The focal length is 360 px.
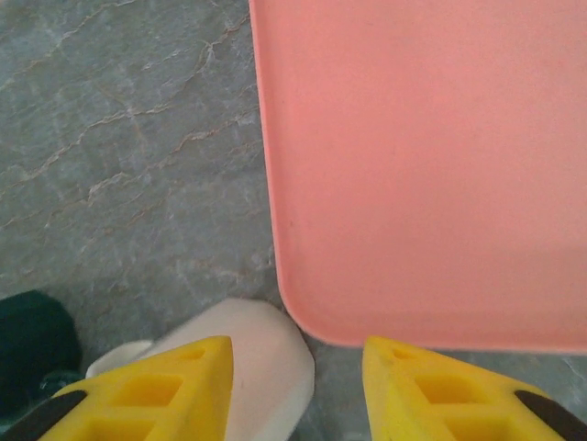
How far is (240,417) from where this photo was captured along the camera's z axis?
142 mm

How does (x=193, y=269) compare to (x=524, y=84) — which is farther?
(x=193, y=269)

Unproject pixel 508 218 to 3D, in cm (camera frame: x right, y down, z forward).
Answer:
(9.9, 0.0, 16.6)

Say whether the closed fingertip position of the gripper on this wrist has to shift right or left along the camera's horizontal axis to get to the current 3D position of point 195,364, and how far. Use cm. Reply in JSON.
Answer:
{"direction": "left", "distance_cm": 2.1}

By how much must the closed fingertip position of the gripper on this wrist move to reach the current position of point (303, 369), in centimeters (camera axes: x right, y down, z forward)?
(0.3, 4.6, 9.8)

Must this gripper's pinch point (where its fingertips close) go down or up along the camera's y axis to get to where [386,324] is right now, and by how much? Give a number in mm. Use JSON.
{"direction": "down", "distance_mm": 21}

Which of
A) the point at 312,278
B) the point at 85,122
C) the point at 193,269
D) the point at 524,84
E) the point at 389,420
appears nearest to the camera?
the point at 389,420

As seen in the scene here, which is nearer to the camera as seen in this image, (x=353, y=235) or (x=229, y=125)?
(x=353, y=235)

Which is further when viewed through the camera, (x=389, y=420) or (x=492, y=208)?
(x=492, y=208)

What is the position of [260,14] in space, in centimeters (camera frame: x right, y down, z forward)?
(-2.0, -11.1, 19.5)

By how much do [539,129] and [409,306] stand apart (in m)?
0.102

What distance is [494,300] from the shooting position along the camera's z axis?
17.0 centimetres

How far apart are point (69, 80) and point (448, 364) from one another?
0.290 meters

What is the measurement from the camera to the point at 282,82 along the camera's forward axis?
0.636ft

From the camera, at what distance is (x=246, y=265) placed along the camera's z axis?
215 millimetres

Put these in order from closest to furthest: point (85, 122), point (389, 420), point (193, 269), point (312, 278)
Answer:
point (389, 420) < point (312, 278) < point (193, 269) < point (85, 122)

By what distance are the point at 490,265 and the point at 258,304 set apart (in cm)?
12.4

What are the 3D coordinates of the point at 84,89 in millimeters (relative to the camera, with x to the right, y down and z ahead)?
(-147, -88, 246)

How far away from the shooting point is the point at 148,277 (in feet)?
0.784

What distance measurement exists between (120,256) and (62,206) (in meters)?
0.063

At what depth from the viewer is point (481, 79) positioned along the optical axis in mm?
165

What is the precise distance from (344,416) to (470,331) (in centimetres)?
8.6

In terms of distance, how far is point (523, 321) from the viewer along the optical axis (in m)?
0.167

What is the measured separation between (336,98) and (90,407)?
16.7cm

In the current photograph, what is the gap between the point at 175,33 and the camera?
8.66 inches

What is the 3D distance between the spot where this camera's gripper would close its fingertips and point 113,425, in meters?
0.047

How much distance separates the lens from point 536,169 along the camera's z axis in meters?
0.161
